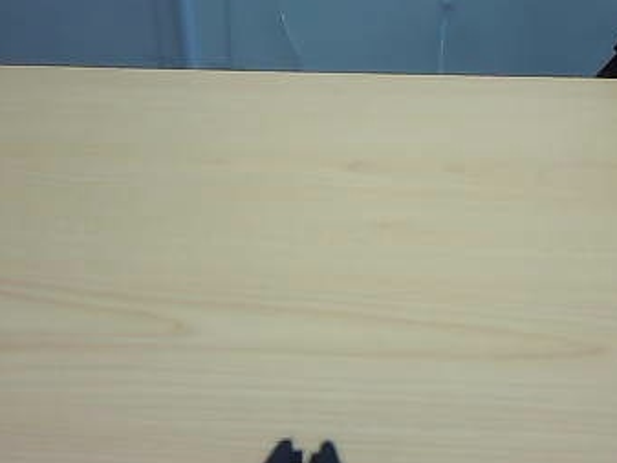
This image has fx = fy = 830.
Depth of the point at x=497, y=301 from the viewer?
42.1 centimetres
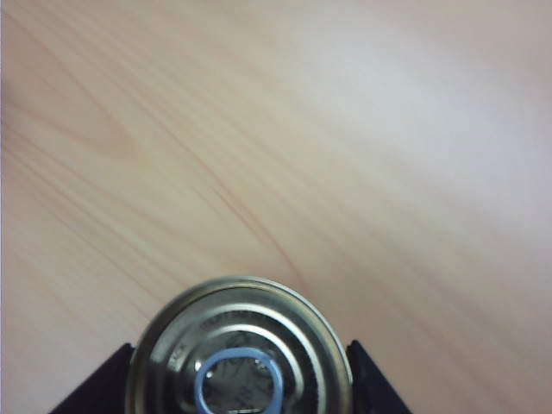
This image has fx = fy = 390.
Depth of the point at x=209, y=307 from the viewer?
9.8 centimetres
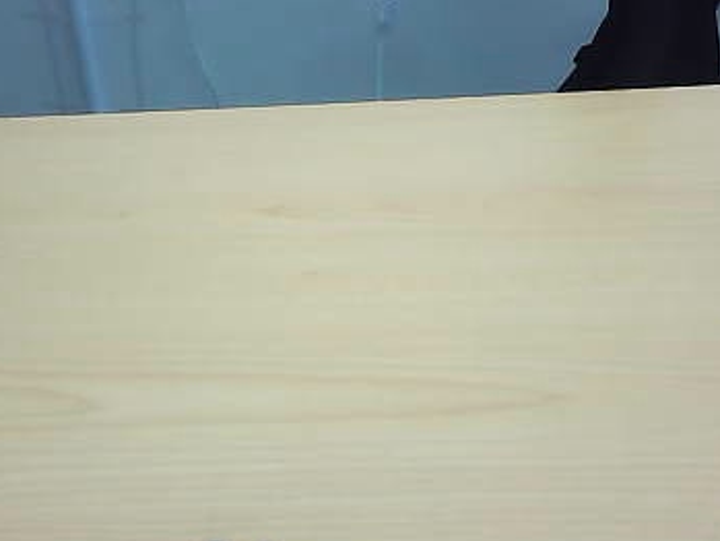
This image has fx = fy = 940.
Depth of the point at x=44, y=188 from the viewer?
60.5 centimetres
